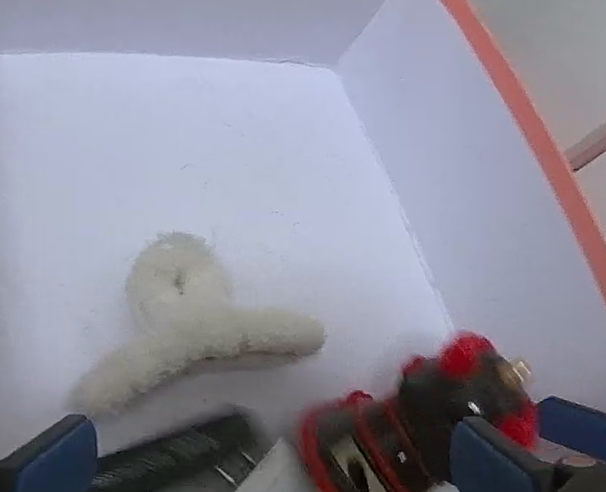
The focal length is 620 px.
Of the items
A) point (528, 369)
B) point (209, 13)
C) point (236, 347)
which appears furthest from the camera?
point (209, 13)

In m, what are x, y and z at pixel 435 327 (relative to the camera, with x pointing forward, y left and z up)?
(0.356, -0.078, -0.047)

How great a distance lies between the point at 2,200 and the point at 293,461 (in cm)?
17.5

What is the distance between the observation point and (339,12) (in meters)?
0.370

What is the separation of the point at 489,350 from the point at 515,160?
11.8cm

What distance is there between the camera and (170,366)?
0.761ft

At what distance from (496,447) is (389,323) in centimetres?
22.2

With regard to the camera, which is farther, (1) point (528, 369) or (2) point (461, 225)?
(2) point (461, 225)

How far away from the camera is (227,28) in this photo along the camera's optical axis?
35.4 cm

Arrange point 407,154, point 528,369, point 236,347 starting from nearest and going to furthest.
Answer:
point 236,347
point 528,369
point 407,154

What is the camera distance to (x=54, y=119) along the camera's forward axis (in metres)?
0.298

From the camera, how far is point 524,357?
31.1 centimetres

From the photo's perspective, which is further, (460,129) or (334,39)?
(334,39)

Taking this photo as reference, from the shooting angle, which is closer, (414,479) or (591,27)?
(414,479)

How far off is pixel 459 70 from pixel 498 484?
265 mm

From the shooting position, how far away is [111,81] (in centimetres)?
32.6

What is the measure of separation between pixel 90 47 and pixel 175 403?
202 millimetres

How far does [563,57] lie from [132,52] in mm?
275

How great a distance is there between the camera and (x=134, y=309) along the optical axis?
24.3 cm

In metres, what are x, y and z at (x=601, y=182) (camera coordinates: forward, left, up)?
(0.375, -0.195, 0.044)

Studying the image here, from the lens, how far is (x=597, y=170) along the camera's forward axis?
0.376 m

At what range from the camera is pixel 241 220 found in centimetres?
32.7

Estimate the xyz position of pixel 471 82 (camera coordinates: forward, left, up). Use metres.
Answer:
(0.326, -0.093, 0.090)
